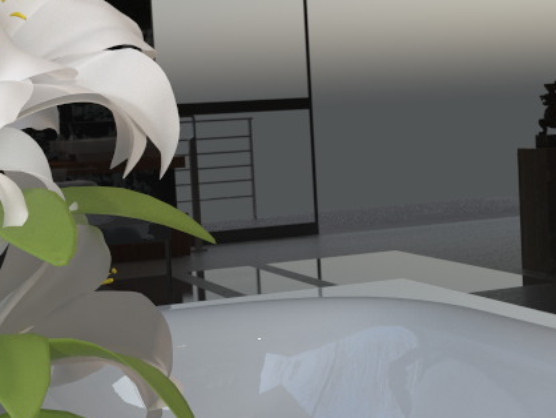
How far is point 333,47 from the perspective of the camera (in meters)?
4.39

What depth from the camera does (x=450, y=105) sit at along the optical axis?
4579 millimetres

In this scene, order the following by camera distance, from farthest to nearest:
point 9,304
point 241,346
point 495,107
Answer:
point 495,107, point 241,346, point 9,304

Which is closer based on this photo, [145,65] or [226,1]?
[145,65]

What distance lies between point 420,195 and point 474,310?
1.92 m

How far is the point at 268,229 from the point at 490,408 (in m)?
2.01

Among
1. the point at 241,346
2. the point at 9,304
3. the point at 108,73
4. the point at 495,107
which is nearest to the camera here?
the point at 108,73

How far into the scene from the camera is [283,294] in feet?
9.99

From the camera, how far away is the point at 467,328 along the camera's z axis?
2.58 m

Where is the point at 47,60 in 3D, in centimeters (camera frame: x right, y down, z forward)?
(-13, -8, 64)

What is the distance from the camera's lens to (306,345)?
113 inches

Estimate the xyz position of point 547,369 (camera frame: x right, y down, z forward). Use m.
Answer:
(0.52, 0.31, 2.27)

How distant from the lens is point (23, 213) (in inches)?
23.1

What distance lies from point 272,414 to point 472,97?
84.9 inches

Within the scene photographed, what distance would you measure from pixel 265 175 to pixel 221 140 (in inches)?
8.3

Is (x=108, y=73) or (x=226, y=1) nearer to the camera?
(x=108, y=73)

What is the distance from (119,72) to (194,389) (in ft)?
7.21

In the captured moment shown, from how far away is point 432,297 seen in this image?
287cm

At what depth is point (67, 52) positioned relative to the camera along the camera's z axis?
0.68 metres

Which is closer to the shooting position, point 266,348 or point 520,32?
point 266,348

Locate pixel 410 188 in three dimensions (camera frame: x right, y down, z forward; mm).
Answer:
(511, -80, 4537)

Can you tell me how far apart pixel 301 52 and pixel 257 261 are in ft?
2.58

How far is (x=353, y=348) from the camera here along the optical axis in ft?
9.31
